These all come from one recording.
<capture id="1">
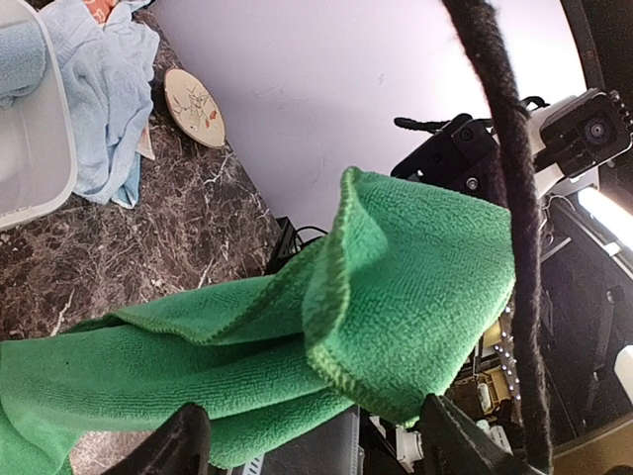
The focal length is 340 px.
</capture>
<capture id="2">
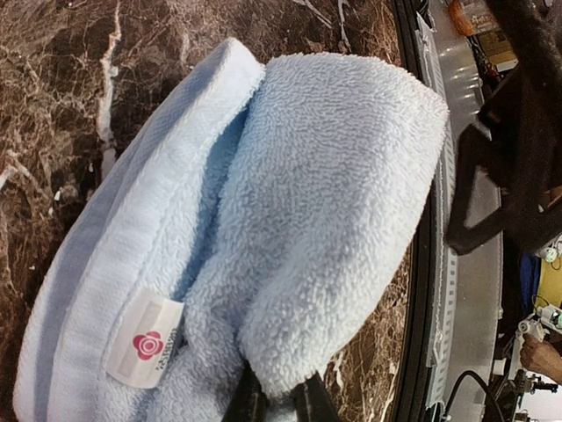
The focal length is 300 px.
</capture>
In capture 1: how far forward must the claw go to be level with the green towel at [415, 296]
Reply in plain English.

Along the gripper's pointing direction, the green towel at [415, 296] lies ahead of the fingertips by 0.016 m.

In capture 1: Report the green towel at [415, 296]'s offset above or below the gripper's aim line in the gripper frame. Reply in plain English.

In the gripper's frame, the green towel at [415, 296] sits relative to its pointing line, up or down, at 0.034 m up.

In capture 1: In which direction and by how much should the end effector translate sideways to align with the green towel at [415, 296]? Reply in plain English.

Centering the tool tip on the green towel at [415, 296] calls for a sideways translation of 0.028 m to the right.

